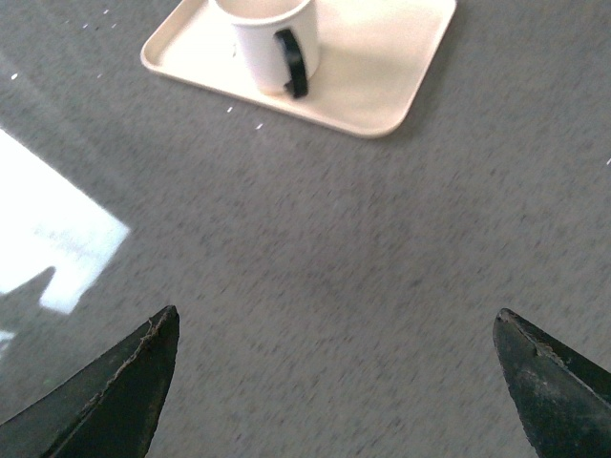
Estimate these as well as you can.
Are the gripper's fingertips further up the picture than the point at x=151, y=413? Yes.
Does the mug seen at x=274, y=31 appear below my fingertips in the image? No.
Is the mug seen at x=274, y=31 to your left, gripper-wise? Yes.
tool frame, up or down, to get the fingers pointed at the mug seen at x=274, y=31 Up.
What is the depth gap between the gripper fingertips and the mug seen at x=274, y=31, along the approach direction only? 26.8 cm.
